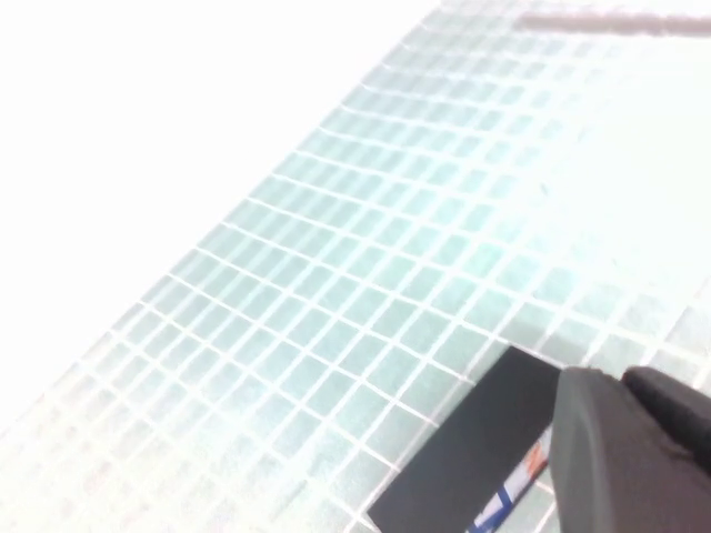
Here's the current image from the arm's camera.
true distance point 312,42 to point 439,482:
62.5 cm.
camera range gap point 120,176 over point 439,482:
28.9 cm.
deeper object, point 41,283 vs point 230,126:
Point 230,126.
